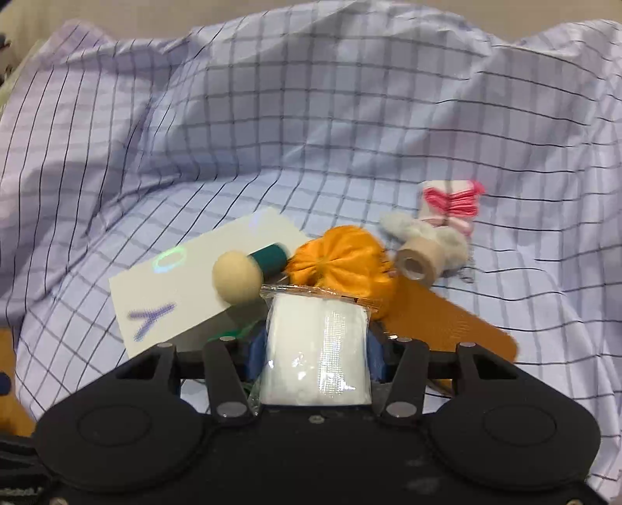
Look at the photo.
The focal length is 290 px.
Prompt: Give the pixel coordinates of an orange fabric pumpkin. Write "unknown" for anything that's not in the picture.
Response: (342, 264)

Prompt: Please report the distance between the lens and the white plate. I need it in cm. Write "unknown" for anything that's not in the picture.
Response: unknown

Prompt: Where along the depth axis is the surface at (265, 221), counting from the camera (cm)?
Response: 27.2 centimeters

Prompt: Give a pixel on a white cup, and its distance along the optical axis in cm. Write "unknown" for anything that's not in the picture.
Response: unknown

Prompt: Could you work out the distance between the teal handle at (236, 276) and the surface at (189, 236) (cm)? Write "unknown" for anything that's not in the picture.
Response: 19.1 centimeters

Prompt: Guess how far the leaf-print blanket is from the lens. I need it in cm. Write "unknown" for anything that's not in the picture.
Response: unknown

